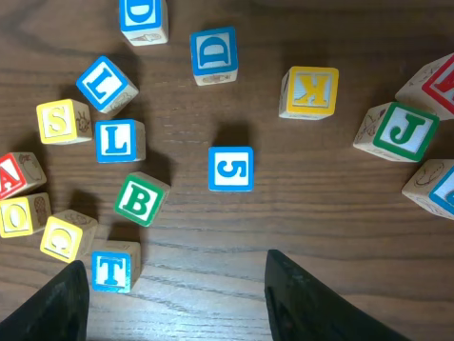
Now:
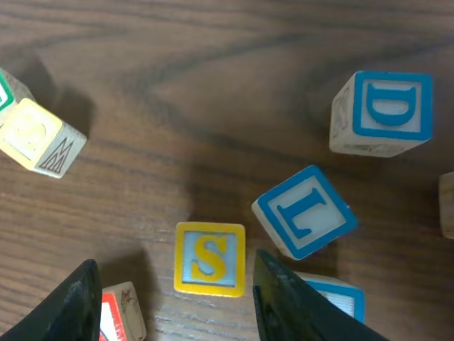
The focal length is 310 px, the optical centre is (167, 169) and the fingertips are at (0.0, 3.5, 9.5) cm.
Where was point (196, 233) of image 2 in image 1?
[47, 109]
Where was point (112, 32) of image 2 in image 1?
out of view
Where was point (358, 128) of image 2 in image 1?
[123, 26]
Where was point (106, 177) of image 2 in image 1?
[4, 93]
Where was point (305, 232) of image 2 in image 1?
[103, 94]
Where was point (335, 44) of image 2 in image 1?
out of view
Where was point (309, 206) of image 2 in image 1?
[103, 79]
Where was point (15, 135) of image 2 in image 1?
out of view
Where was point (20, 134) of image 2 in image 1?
out of view
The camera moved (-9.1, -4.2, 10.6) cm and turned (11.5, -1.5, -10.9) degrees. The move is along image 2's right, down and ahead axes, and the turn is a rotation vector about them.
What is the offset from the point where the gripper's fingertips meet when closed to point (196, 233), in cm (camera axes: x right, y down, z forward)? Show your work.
In image 1: (47, 109)
Lens distortion: small
Without the rotation = (47, 109) rotated by (-11.5, 1.5, 10.9) degrees = (66, 152)
Shift in x = 66 - 196 = -130 px
Pixels from centre = 66 - 167 = -101 px
Depth = (focal length × move right - pixels from centre × move ahead) / shift = (310 × (-9.1) - (-101) × 10.6) / (-130) = (-2821 - (-1070.6)) / (-130) = -1750.4 / (-130) = 13.5 cm
Right of the camera = (x - centre x) × depth / focal length = (196 - 167) × 13.5 / 310 = 1.3 cm
Down from the camera = (y - centre y) × depth / focal length = (233 - 169) × 13.5 / 310 = 2.8 cm
From the fingertips = (right, down, depth) - fingertips = (1.3, 2.8, 13.5) - (0.0, 3.5, 9.5) = (1.3, -0.7, 4.0) cm
Between the fingers? no
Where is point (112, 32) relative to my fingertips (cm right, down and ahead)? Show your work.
In image 1: out of view, so can't triangulate
Depth ≈ 19.9 cm
Right of the camera = (x - centre x) × depth / focal length = (112 - 167) × 19.9 / 310 = -3.5 cm
Down from the camera = (y - centre y) × depth / focal length = (32 - 169) × 19.9 / 310 = -8.8 cm
From the fingertips = (right, down, depth) - fingertips = (-3.5, -8.8, 19.9) - (0.0, 3.5, 9.5) = (-3.5, -12.3, 10.4) cm
Between the fingers? no
